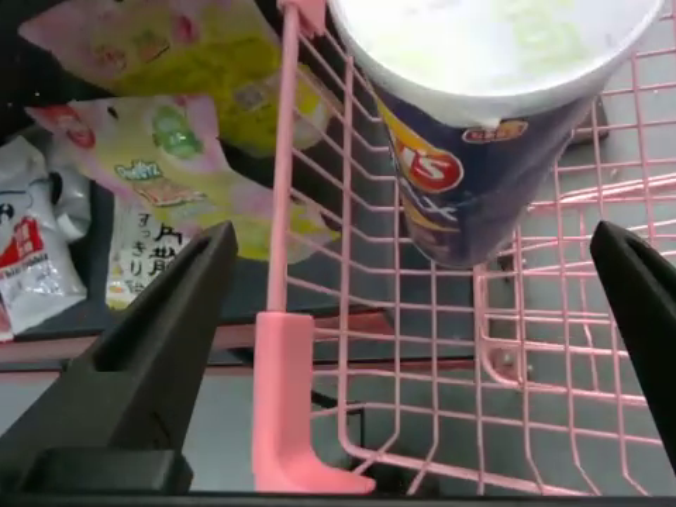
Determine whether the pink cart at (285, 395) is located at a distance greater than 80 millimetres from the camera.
Yes.
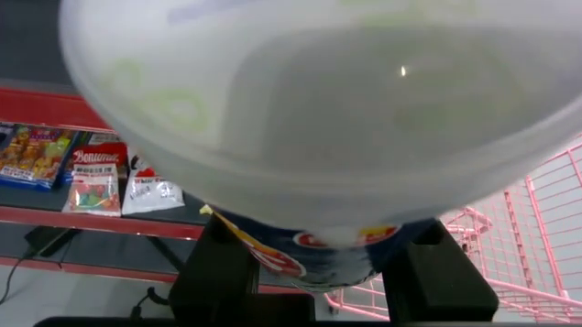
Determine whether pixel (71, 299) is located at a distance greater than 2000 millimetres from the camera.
No.
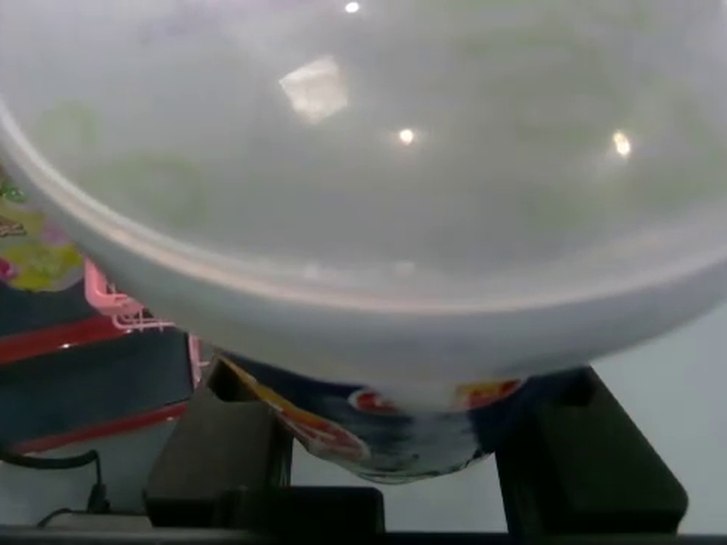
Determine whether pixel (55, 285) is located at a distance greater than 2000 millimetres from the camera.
No.
